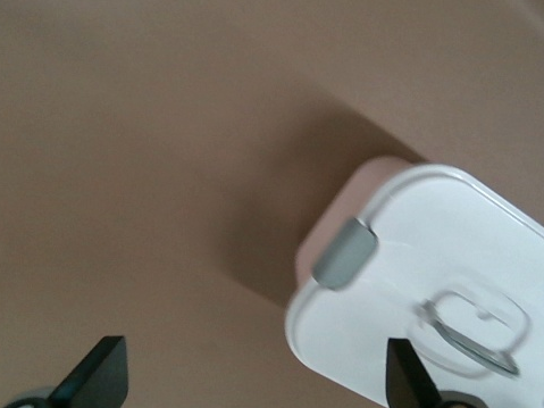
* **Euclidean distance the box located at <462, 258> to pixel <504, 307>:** 0.08 meters.
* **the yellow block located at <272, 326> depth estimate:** Yellow block not visible.
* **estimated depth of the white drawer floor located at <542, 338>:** Not in this picture.
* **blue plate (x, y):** Not in the image.
